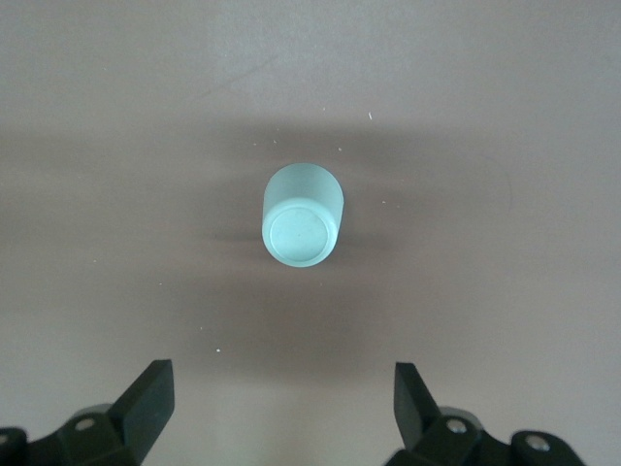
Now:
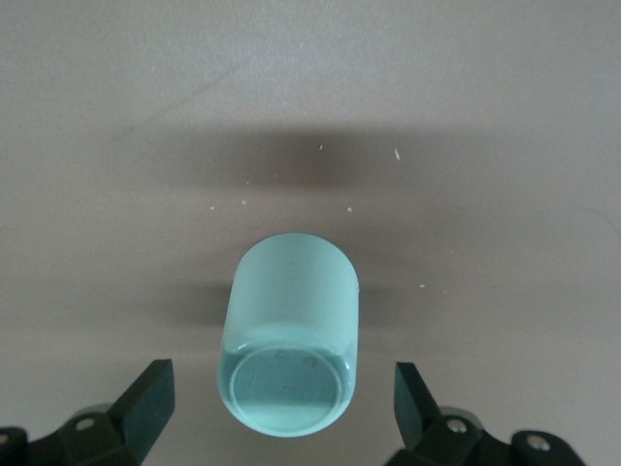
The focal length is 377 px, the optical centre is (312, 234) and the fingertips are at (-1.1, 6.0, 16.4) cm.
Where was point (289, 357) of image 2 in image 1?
[303, 215]
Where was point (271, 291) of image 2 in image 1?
[292, 187]
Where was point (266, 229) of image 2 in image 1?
[287, 159]
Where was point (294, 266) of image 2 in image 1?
[305, 178]
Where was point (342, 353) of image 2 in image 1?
[331, 217]
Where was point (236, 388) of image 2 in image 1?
[273, 234]
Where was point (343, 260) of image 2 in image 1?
[335, 181]
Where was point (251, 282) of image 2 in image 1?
[279, 184]
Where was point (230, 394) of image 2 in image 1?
[269, 236]
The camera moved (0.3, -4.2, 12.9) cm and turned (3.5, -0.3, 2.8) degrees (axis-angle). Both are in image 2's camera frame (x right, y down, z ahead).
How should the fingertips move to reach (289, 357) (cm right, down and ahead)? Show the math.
In image 1: (303, 215)
Lens distortion: small
Corrected for the turn = (303, 215) rotated by (-3.5, 0.3, -2.8) degrees = (305, 238)
Disparity in y = 238 - 357 = -119 px
Pixels from centre = 238 - 234 = 4 px
Depth = (focal length * move down - pixels from centre * move ahead) / disparity = (377 * (-4.2) - 4 * 12.9) / (-119) = (-1583.4 - 51.6) / (-119) = -1635 / (-119) = 13.7 cm
Right of the camera = (x - centre x) * depth / focal length = (289 - 312) * 13.7 / 377 = -0.8 cm
Down from the camera = (y - centre y) * depth / focal length = (357 - 234) * 13.7 / 377 = 4.5 cm
Offset = (right, down, depth) - fingertips = (-0.8, 4.5, 13.7) - (-1.1, 6.0, 16.4) = (0.3, -1.5, -2.7) cm
If I closed now, would that point be between the fingertips? maybe
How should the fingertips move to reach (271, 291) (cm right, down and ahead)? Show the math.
In image 1: (292, 187)
Lens distortion: small
Corrected for the turn = (292, 187) rotated by (-3.5, 0.3, -2.8) degrees = (292, 211)
Disparity in y = 211 - 291 = -80 px
Pixels from centre = 211 - 234 = -23 px
Depth = (focal length * move down - pixels from centre * move ahead) / disparity = (377 * (-4.2) - (-23) * 12.9) / (-80) = (-1583.4 - (-296.7)) / (-80) = -1286.7 / (-80) = 16.1 cm
Right of the camera = (x - centre x) * depth / focal length = (271 - 312) * 16.1 / 377 = -1.8 cm
Down from the camera = (y - centre y) * depth / focal length = (291 - 234) * 16.1 / 377 = 2.4 cm
Offset = (right, down, depth) - fingertips = (-1.8, 2.4, 16.1) - (-1.1, 6.0, 16.4) = (-0.7, -3.6, -0.3) cm
If I closed now, would that point be between the fingertips? no
